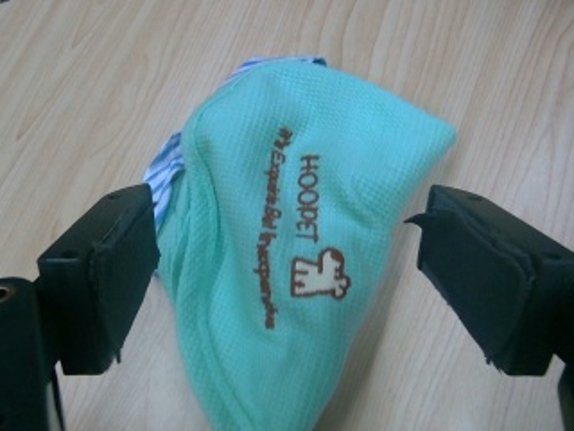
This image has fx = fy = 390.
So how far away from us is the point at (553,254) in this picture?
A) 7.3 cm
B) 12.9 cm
A

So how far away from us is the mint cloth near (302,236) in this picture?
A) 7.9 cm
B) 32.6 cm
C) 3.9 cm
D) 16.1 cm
D

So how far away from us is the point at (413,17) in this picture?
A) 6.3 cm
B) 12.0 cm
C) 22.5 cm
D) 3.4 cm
C

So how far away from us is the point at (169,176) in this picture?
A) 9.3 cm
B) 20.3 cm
B

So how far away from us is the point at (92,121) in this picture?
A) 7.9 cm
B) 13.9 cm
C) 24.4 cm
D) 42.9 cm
C

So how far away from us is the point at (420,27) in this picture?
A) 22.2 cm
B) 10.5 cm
A

